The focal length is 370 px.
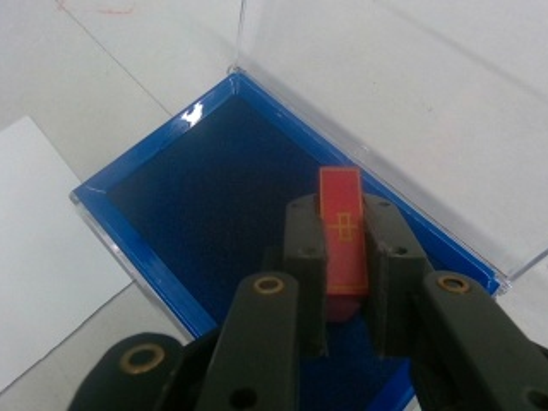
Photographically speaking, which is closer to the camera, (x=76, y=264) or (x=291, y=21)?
(x=76, y=264)

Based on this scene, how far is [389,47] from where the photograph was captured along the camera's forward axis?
18.2cm

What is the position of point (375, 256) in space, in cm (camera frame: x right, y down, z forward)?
(2.2, 1.1, 7.8)

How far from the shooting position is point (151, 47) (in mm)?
198

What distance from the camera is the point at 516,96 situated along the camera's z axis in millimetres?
163

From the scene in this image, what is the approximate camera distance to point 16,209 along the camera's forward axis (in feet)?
0.539

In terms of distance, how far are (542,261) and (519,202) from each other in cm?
2.4

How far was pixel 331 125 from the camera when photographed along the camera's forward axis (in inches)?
6.54

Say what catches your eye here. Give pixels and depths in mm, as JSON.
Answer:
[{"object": "red block", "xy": [341, 230], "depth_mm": 90}]

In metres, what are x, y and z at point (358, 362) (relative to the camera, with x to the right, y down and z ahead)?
(0.026, 0.048, 0.111)

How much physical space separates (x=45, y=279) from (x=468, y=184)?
17.2 centimetres

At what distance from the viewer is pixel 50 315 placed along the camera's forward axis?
5.64 inches

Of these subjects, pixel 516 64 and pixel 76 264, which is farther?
pixel 516 64

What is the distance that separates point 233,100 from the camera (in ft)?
0.517

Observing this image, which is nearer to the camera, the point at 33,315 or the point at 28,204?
the point at 33,315

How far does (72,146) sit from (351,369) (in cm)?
15.2

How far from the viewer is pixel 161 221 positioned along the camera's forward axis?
0.451 feet

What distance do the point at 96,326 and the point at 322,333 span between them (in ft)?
0.320
